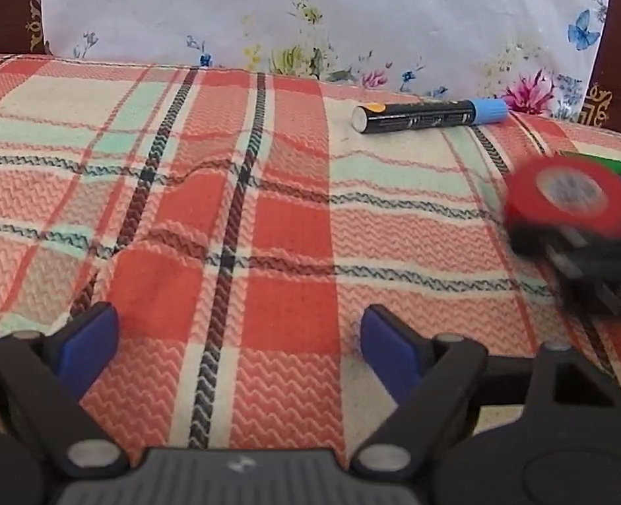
[INFO] which nearer the point at (334,162) vs the point at (231,30): the point at (334,162)
[INFO] sensor-to-point at (533,127) distance: 34.1 centimetres
[INFO] distance camera to the point at (583,207): 19.6 centimetres
[INFO] spatial distance the point at (572,42) to the point at (583,207): 24.6 centimetres
[INFO] the point at (572,42) or the point at (87,152) farther away: the point at (572,42)
[INFO] est. distance the point at (231,30) to the point at (268,187): 18.8 centimetres
[INFO] spatial distance the point at (87,152) to the point at (334,162): 12.2 centimetres
[INFO] the point at (268,187) range from camera: 21.4 centimetres
